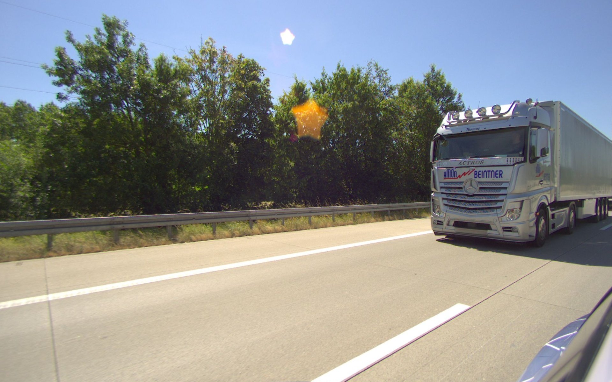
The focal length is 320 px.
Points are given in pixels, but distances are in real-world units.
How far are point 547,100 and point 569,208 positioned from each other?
11.8 feet

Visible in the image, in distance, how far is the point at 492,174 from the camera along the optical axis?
808 centimetres

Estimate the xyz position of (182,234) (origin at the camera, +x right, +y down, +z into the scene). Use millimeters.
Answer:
(-3499, 1323, 9267)

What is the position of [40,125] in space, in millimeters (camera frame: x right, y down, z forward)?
(-10243, -2311, 12371)

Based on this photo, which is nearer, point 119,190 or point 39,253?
point 39,253

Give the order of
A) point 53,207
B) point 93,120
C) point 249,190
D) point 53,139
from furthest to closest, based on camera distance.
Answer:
1. point 249,190
2. point 93,120
3. point 53,139
4. point 53,207

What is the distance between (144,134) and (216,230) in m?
5.11

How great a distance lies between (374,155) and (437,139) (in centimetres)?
1078

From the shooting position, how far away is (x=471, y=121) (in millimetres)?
8682

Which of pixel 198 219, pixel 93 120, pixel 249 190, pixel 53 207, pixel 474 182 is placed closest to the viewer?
pixel 474 182

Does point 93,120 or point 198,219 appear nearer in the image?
point 198,219

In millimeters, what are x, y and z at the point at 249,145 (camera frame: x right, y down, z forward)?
(-2531, -1965, 15361)

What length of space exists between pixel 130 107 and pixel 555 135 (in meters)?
14.4

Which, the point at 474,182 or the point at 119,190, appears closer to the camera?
the point at 474,182

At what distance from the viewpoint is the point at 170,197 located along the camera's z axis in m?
14.0

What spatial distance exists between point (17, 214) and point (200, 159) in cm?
621

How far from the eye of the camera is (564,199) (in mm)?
10543

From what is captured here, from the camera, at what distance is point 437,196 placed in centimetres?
940

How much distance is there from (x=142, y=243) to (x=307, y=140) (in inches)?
434

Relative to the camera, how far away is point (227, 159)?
1475 centimetres

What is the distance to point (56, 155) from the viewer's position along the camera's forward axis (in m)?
11.8

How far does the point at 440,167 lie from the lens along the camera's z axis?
9228mm

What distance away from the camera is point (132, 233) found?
8.65m
